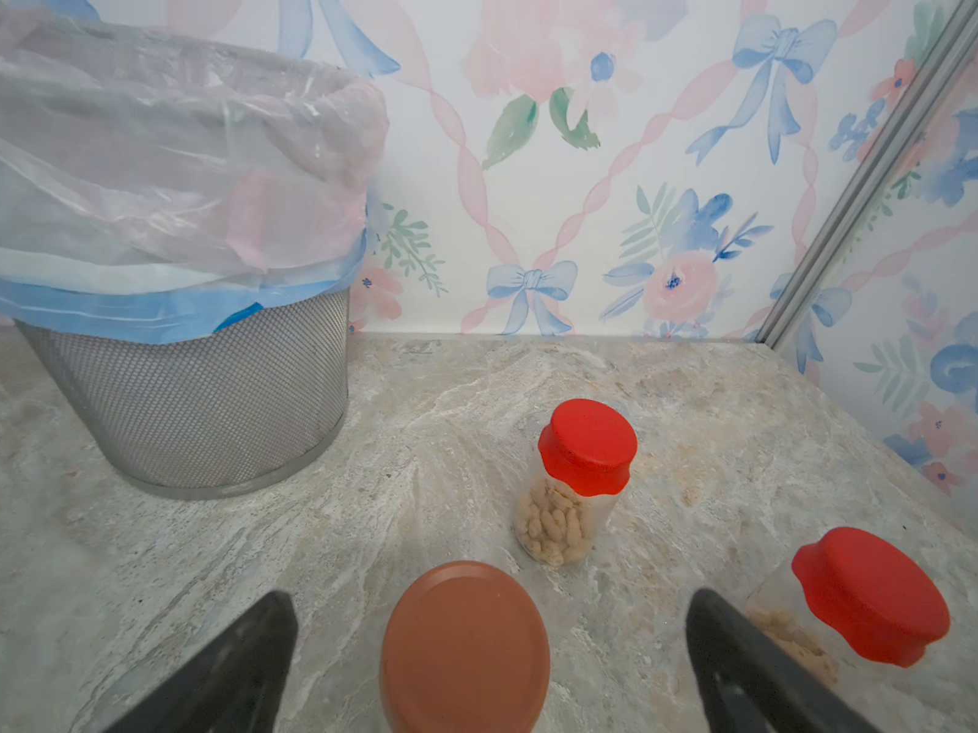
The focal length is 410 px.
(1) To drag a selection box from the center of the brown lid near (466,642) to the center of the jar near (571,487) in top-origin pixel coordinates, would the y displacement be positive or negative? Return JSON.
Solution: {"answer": "negative"}
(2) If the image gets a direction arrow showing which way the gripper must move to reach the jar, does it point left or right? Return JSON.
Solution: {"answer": "right"}
